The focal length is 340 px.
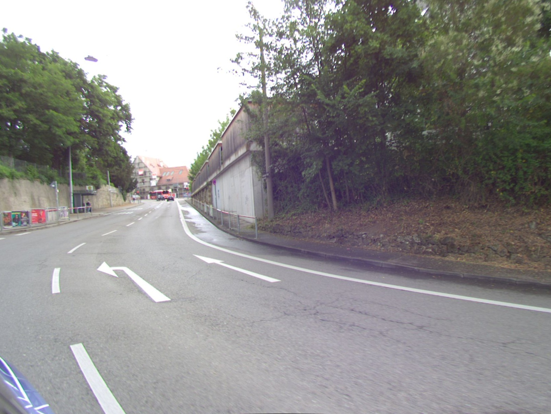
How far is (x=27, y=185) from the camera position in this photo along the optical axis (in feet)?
102

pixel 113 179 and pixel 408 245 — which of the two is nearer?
pixel 408 245

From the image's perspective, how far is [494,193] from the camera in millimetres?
10125

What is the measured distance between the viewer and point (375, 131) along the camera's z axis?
10608 mm

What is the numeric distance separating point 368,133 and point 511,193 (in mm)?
4518

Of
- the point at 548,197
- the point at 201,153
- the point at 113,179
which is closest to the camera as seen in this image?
the point at 548,197

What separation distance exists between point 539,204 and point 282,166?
10407mm

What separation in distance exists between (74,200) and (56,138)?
40.9 ft

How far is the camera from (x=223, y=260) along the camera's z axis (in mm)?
10934

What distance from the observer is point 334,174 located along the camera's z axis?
12357 millimetres

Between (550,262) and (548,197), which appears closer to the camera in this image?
(550,262)

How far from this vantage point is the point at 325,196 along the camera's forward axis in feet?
47.7

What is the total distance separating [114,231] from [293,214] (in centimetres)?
1275

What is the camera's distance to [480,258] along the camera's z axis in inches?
344

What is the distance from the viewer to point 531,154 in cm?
917

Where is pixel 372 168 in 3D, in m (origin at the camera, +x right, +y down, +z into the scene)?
(3.77, -1.46, 13.26)

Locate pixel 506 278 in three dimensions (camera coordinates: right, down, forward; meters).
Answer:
(4.95, 1.49, 7.23)

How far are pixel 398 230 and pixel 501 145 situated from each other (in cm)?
361

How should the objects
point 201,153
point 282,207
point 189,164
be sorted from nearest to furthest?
1. point 282,207
2. point 201,153
3. point 189,164

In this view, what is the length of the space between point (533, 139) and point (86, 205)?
4630cm

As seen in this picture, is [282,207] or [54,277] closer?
[54,277]

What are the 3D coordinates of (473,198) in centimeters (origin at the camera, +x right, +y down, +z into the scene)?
(603, -24, 1027)

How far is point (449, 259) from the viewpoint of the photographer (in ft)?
30.0
